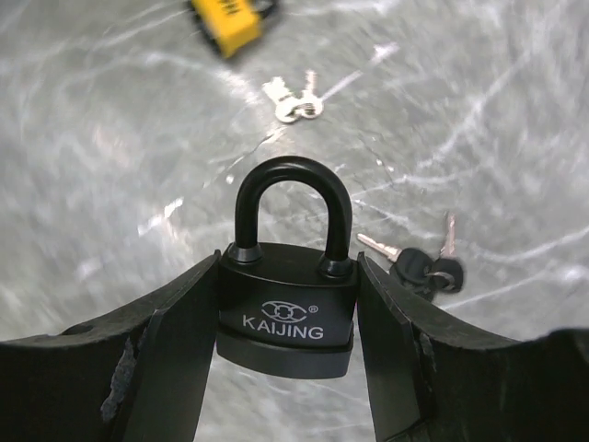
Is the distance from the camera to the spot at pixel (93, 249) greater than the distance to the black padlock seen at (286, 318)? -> Yes.
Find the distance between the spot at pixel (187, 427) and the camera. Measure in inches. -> 4.0 in.
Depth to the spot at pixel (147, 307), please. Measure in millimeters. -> 90 mm.
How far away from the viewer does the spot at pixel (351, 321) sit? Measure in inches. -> 5.3 in.
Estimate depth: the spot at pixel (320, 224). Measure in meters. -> 0.291 m.
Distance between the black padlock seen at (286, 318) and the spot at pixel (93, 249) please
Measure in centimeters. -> 23.8 cm.
